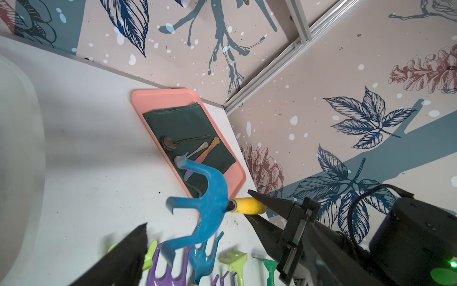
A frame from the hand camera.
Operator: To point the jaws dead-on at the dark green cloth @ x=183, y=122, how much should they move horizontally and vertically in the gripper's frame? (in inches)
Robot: left: 5 inches; down: 4 inches
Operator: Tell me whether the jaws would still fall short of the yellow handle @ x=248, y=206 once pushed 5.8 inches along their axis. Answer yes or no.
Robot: no
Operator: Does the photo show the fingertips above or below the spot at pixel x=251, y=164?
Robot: below
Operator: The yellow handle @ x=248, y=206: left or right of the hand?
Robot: right
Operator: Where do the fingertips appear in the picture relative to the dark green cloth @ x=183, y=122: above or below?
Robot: below
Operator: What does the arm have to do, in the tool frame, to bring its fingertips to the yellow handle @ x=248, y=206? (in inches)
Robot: right: 1 inch; down: 4 inches; forward: 4 inches
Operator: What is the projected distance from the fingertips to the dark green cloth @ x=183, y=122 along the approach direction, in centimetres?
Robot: approx. 40 centimetres
